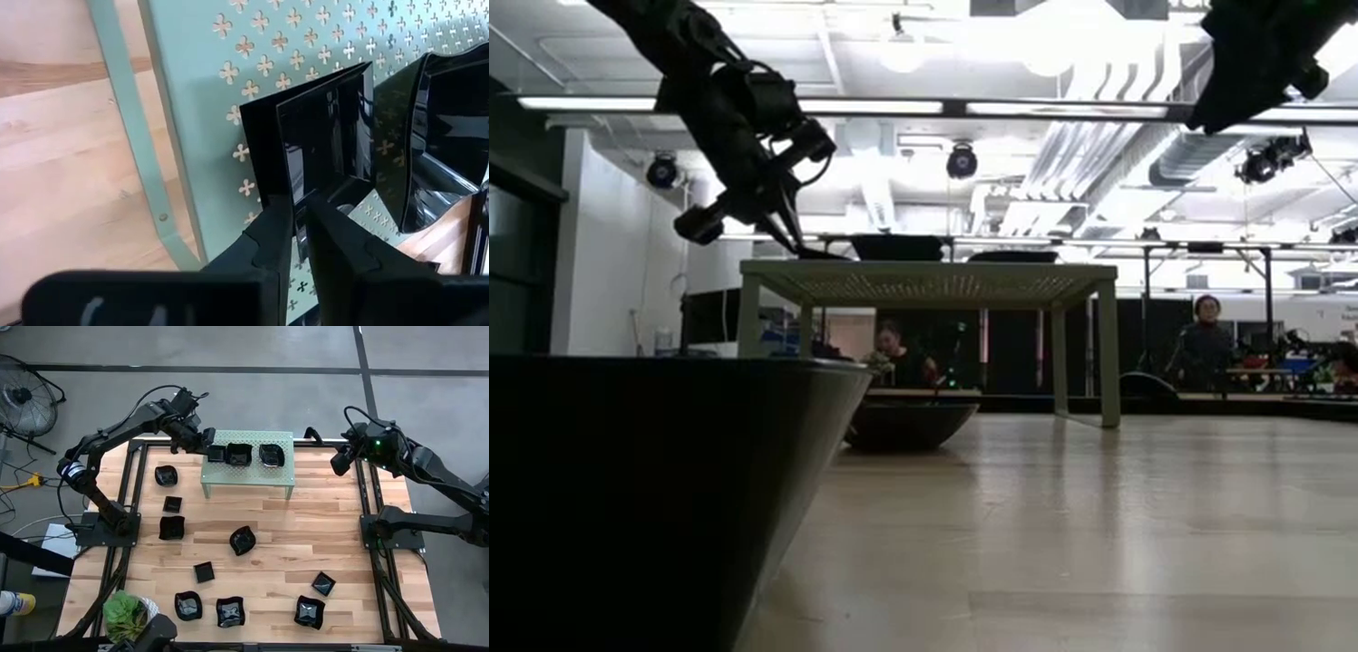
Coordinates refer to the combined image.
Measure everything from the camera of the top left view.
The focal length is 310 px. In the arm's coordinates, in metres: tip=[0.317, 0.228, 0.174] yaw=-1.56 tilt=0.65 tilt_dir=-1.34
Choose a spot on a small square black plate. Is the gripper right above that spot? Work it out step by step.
Small square black plate: at (320, 139)
Spot straight below the gripper: (254, 188)
Offset right in the picture ≈ 0.024 m
Offset up in the picture ≈ 0.021 m
Picture right, in the arm's axes = (cos(yaw), sin(yaw)) = (cos(-1.56), sin(-1.56)) = (0.011, -1.000)
Picture up, in the arm's axes = (-sin(yaw), cos(yaw)) = (1.000, 0.011)
Move = offset right × picture right + offset up × picture up = 0.024 × (0.011, -1.000) + 0.021 × (1.000, 0.011) = (0.021, -0.024) m
Target = tip + move = (0.317, 0.228) + (0.021, -0.024) = (0.338, 0.204) m
Length of the move = √(0.021² + (-0.024)²) = 0.032 m
Lined up (within 0.02 m)? 0.032 ≥ 0.02, so no
